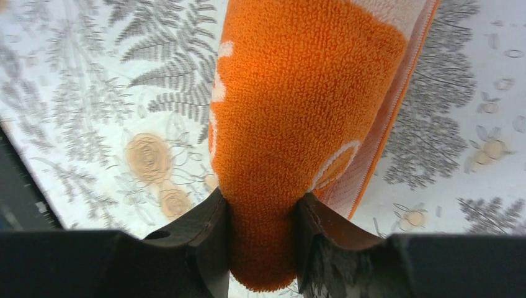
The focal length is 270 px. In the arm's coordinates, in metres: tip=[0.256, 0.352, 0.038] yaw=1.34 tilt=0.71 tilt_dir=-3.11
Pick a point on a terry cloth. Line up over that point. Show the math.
Terry cloth: pixel (298, 93)
Going straight down, the gripper lands at: (263, 183)
Error right in the image ≈ 0.023 m
Error up in the image ≈ 0.048 m
Image right, in the arm's axes = (cos(yaw), sin(yaw)) = (cos(1.34), sin(1.34)) = (0.229, 0.973)
Image up, in the arm's axes = (-sin(yaw), cos(yaw)) = (-0.973, 0.229)
Move = error right · image right + error up · image up = 0.023 · (0.229, 0.973) + 0.048 · (-0.973, 0.229) = (-0.041, 0.033) m
Goal = tip + move = (0.256, 0.352) + (-0.041, 0.033) = (0.215, 0.385) m
Length of the move = √((-0.041)² + 0.033²) = 0.053 m
Lined up before the move (within 0.02 m)? 0.053 ≥ 0.02, so no
